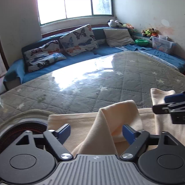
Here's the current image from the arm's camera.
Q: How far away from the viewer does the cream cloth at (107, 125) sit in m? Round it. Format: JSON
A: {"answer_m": 0.14}
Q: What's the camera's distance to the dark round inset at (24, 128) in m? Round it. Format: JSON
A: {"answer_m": 0.21}
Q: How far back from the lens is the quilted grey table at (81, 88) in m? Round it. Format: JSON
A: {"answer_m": 0.30}
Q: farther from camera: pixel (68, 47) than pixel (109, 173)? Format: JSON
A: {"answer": true}
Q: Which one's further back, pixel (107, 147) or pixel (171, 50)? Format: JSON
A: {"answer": "pixel (171, 50)"}
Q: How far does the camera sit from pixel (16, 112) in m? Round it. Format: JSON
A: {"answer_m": 0.25}
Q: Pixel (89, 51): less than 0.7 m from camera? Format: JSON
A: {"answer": false}
